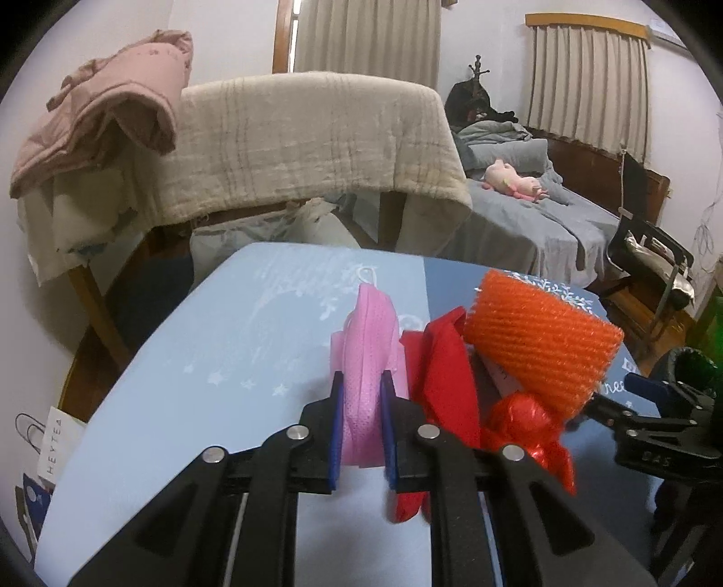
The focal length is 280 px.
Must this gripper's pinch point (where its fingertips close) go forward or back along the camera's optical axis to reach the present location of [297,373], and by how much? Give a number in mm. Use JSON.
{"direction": "forward", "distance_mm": 83}

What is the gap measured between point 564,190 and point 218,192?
1822 millimetres

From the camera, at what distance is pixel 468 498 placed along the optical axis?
0.049m

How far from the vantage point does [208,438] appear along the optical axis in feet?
0.516

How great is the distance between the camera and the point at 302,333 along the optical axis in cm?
25.0

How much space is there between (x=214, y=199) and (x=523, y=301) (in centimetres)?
53.7

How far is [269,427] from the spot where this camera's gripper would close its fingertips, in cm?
9.0

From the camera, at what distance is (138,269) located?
119.7cm

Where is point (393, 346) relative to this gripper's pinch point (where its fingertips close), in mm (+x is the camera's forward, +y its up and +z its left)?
(11, 15, -17)

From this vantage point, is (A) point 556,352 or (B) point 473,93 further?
(B) point 473,93

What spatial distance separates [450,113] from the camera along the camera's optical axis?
90.92 inches

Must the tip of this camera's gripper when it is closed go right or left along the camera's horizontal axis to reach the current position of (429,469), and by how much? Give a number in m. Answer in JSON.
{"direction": "right", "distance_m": 0.019}

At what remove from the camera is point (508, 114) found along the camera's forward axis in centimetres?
125.0

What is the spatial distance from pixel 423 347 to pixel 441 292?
139 mm

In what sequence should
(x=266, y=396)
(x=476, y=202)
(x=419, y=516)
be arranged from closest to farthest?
(x=419, y=516), (x=266, y=396), (x=476, y=202)

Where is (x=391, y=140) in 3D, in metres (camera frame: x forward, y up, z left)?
(0.521, 0.365, -0.064)

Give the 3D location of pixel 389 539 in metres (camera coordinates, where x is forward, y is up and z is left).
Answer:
(0.116, -0.131, -0.016)

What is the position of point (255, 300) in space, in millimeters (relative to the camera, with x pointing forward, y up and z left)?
(287, 8, 116)

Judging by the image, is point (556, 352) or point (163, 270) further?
point (163, 270)

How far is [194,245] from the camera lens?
1526 millimetres

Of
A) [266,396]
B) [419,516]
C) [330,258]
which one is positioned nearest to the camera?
[419,516]

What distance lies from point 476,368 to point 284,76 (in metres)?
0.573

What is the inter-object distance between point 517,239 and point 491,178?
531 mm

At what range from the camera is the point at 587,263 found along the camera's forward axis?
90.5 centimetres

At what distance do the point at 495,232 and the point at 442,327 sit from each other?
2.552ft

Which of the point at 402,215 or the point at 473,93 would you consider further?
the point at 473,93

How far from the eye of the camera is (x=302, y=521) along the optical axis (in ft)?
0.401
